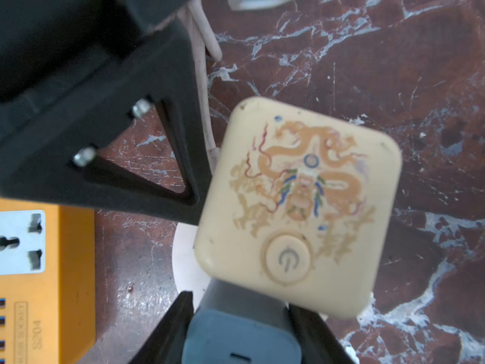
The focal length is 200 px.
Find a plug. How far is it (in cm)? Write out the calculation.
Position in the image: (238, 340)
Edges: (191, 321), (290, 321)
Span in pixels = 290 − 191 = 99 px
True span ≈ 3.6 cm
Depth = focal length × true span ÷ span in pixels = 200 × 3.6 ÷ 99 = 7.3 cm
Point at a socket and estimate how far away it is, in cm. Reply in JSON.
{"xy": [71, 273], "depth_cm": 12.7}
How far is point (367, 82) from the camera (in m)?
0.159
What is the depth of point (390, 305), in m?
0.150
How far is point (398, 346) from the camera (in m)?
0.148
